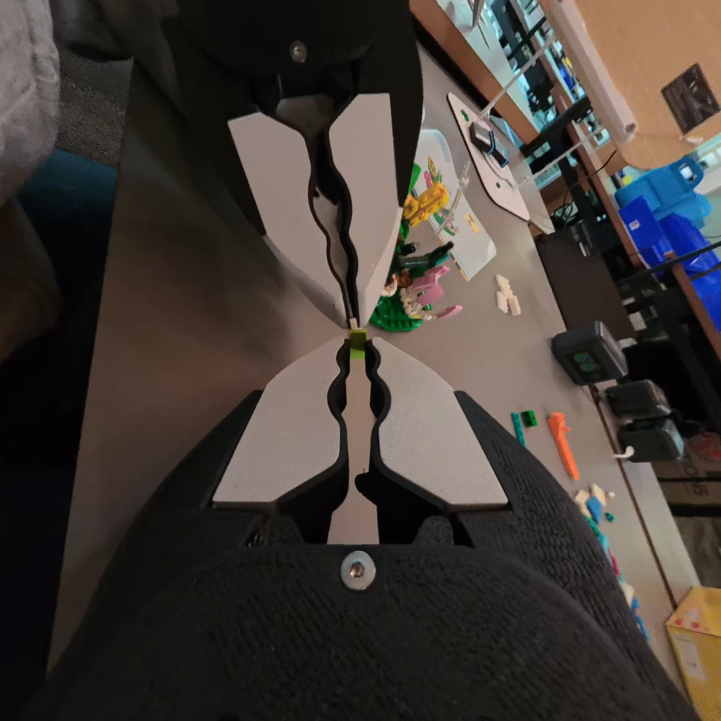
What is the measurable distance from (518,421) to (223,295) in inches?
11.00

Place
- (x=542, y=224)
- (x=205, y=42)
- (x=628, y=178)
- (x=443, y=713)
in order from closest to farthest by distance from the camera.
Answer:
1. (x=443, y=713)
2. (x=205, y=42)
3. (x=542, y=224)
4. (x=628, y=178)

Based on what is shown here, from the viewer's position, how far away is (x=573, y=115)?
0.688m

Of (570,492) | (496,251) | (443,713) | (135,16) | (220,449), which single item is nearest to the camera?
(443,713)

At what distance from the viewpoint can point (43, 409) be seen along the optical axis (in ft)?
0.675

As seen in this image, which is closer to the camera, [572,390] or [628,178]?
[572,390]

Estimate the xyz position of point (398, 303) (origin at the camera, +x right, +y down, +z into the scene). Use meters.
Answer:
(0.029, -0.043, 0.230)

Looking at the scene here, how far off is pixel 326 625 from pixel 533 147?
99.5cm

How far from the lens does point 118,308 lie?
127mm

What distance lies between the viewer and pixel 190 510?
0.205 ft

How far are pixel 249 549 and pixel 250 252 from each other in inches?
6.35

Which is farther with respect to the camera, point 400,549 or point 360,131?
point 360,131

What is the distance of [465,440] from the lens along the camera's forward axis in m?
0.079

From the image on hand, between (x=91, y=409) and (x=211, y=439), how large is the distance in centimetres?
6.9

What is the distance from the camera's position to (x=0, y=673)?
0.464 ft

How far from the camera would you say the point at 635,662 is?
4.3cm

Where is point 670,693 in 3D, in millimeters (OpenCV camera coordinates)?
(42, 46, 41)

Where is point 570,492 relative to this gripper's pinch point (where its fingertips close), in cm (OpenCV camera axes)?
(22.1, 14.7, 17.3)

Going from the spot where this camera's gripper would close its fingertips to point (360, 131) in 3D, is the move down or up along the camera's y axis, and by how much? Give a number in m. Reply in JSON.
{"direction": "up", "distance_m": 0.082}

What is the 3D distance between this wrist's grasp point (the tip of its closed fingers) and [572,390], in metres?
0.409

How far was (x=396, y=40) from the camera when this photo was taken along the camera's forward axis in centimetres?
11.3

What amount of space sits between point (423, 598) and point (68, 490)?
0.809ft

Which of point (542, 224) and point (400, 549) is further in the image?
point (542, 224)

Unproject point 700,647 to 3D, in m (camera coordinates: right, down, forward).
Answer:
(0.364, 0.308, 0.324)

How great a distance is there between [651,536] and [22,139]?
27.33 inches

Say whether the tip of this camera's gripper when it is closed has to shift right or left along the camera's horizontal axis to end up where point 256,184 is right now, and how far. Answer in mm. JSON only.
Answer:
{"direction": "left", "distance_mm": 41}

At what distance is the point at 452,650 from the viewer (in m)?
0.042
